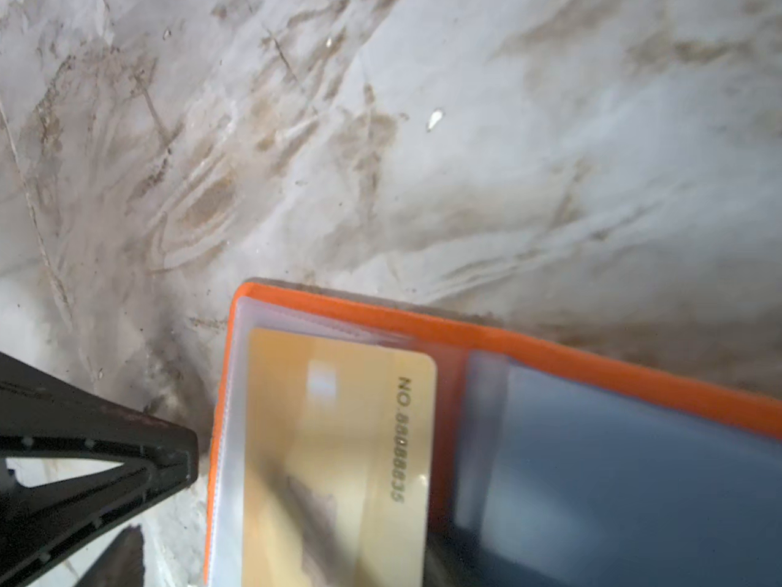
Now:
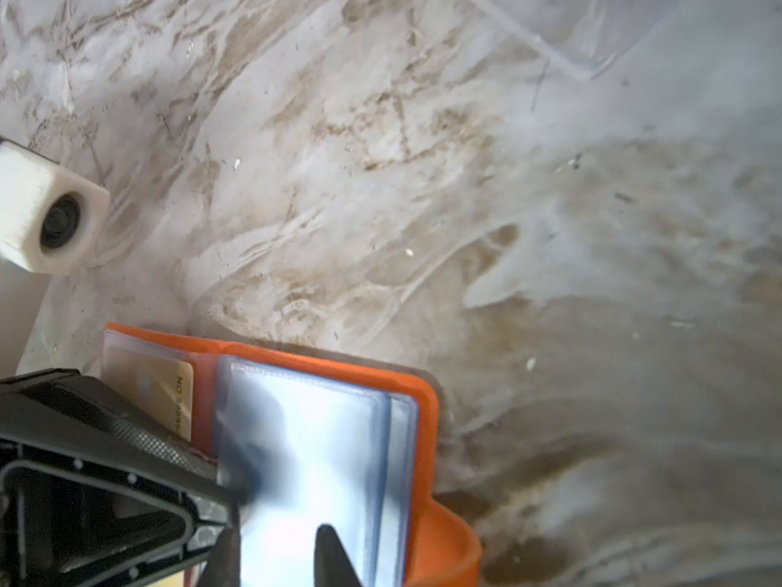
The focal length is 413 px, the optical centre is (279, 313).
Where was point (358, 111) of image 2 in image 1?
[765, 15]
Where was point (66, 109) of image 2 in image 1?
[102, 39]
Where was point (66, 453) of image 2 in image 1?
moved
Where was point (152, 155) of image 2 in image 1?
[257, 106]
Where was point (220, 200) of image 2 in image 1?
[396, 182]
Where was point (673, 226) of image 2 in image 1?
out of view
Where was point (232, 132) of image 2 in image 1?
[424, 64]
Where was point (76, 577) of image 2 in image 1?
moved
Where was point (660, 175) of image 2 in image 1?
out of view
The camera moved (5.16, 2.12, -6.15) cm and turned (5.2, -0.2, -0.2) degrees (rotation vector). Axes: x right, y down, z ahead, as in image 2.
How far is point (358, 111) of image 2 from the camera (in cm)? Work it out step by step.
Match in image 1: (765, 15)
Lens distortion: small, but non-square pixels can throw off triangulation
Depth ≈ 12.8 cm
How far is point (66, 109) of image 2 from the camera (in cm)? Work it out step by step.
Match in image 1: (102, 39)
Lens distortion: small, but non-square pixels can throw off triangulation
Depth ≈ 23.8 cm
